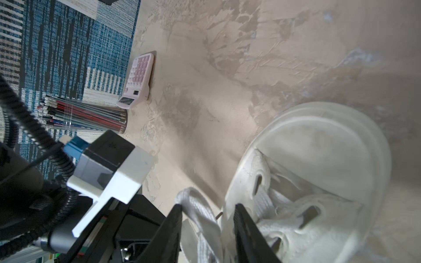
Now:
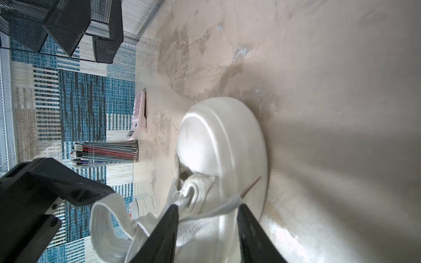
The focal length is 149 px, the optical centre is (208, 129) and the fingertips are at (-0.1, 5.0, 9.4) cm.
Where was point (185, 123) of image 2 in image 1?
[310, 128]
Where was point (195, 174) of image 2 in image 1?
[326, 196]
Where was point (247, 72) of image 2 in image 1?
[366, 82]
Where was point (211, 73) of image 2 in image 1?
[297, 67]
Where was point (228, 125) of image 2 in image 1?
[383, 148]
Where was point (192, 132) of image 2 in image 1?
[331, 143]
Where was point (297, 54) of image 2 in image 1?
out of view
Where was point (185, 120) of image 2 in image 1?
[307, 123]
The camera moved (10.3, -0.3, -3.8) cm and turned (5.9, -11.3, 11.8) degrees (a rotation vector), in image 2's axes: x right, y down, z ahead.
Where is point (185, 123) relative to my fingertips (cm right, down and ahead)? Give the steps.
Same point in image 1: (310, 128)
Lens distortion: small
Without the rotation = (310, 128) rotated by (-5.9, 11.3, -11.8) degrees = (359, 117)
Parallax in x = 359 - 185 = 174 px
Pixels from centre = 359 - 208 = 151 px
Depth = (focal length * move right - pixels from centre * move ahead) / parallax = (149 * 10.3 - 151 * (-3.8)) / 174 = (1534.7 - (-573.8)) / 174 = 2108.5 / 174 = 12.1 cm
Right of the camera = (x - centre x) * depth / focal length = (185 - 208) * 12.1 / 149 = -1.9 cm
Down from the camera = (y - centre y) * depth / focal length = (123 - 129) * 12.1 / 149 = -0.5 cm
From the fingertips = (right, down, depth) - fingertips = (-1.9, -0.5, 12.1) - (-0.1, 5.0, 9.4) = (-1.8, -5.5, 2.7) cm
Is that point where the fingertips would close? no
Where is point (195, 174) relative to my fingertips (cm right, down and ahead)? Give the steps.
Same point in image 1: (326, 196)
Lens distortion: small
Without the rotation = (326, 196) rotated by (-5.9, 11.3, -11.8) degrees = (410, 196)
Parallax in x = 410 - 195 = 215 px
Pixels from centre = 410 - 208 = 202 px
Depth = (focal length * move right - pixels from centre * move ahead) / parallax = (149 * 10.3 - 202 * (-3.8)) / 215 = (1534.7 - (-767.6)) / 215 = 2302.3 / 215 = 10.7 cm
Right of the camera ≈ -0.9 cm
Down from the camera ≈ 3.0 cm
From the fingertips = (right, down, depth) - fingertips = (-0.9, 3.0, 10.7) - (-0.1, 5.0, 9.4) = (-0.8, -2.0, 1.3) cm
Is that point where the fingertips would close? no
